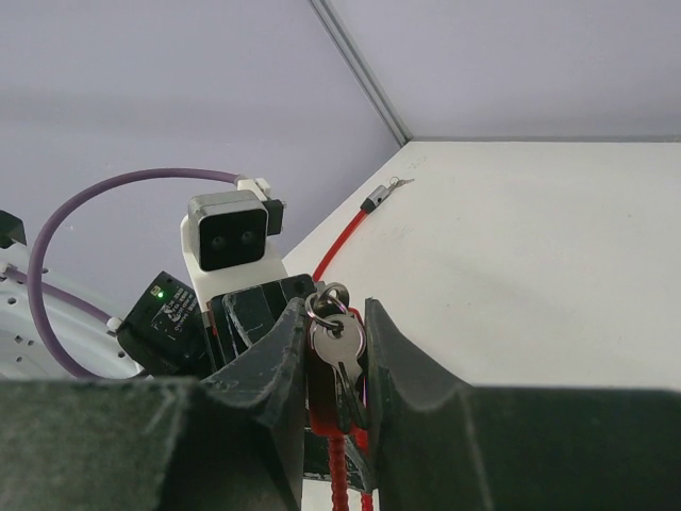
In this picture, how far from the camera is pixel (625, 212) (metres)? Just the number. 0.434
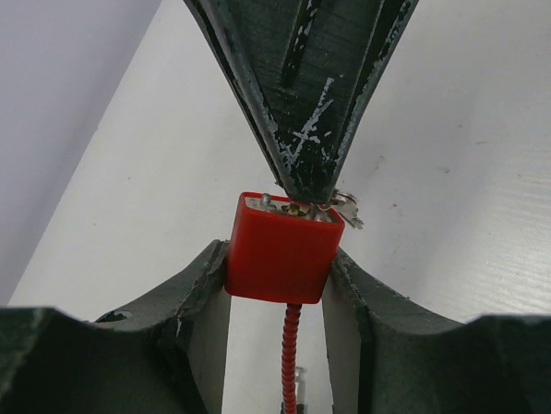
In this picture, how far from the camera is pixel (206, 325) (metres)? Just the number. 0.087
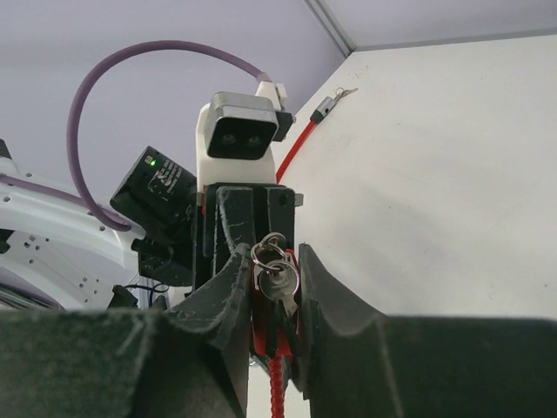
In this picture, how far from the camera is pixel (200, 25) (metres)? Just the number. 0.753
